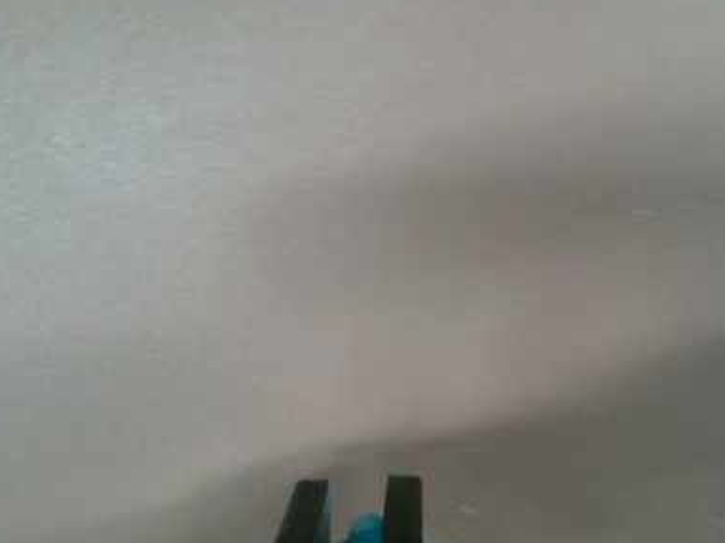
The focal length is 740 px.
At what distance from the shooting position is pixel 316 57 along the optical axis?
17.2cm

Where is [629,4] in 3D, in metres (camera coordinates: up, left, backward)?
(0.062, -0.062, -0.164)

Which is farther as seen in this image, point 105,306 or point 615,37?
point 105,306

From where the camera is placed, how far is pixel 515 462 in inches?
7.27

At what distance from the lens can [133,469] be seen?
19.3 cm

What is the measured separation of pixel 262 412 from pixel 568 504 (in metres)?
0.081

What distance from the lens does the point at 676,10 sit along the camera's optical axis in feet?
0.537

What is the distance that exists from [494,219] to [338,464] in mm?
73

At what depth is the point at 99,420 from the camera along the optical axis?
0.627ft

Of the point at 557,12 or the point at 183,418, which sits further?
the point at 183,418

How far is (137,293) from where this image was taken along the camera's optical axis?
185 millimetres

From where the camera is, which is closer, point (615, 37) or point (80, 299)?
point (615, 37)

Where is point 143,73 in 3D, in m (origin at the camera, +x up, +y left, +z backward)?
(0.047, 0.052, -0.176)

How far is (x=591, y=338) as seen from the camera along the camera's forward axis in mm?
178

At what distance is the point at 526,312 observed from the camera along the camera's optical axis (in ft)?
0.585

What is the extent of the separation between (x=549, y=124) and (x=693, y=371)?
71 mm

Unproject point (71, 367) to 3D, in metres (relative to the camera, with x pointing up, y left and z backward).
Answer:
(-0.024, 0.073, -0.189)

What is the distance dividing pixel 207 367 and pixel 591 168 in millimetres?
106

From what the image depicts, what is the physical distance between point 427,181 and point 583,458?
0.263 ft

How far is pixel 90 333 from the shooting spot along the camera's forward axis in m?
0.188

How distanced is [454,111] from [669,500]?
11.2cm
